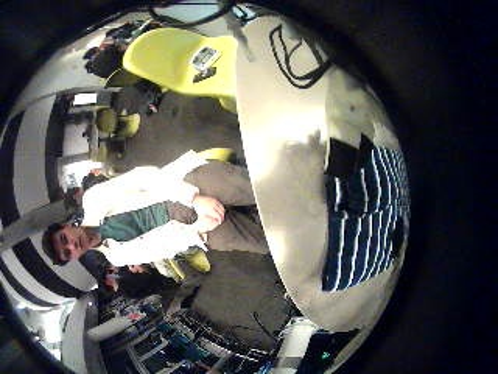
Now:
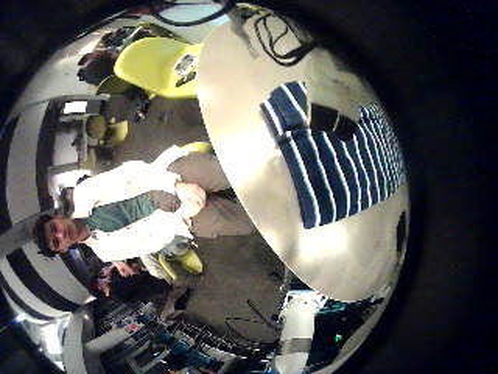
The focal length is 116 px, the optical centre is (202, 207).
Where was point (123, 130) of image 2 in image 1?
[135, 123]
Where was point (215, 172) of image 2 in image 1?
[237, 187]
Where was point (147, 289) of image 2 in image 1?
[155, 287]
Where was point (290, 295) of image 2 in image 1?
[293, 320]
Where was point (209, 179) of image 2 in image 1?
[229, 194]
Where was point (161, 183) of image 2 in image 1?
[177, 194]
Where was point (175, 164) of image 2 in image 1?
[192, 175]
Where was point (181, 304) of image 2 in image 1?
[187, 302]
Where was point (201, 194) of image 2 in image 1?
[220, 209]
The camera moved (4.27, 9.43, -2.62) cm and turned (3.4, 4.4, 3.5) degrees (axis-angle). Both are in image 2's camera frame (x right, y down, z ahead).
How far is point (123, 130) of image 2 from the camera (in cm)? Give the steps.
Match in image 1: (135, 123)
Lens distortion: too large to triangulate
Depth ≈ 174.8 cm
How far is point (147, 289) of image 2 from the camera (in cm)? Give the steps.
Match in image 1: (155, 287)
Lens distortion: too large to triangulate
Depth ≈ 89.9 cm
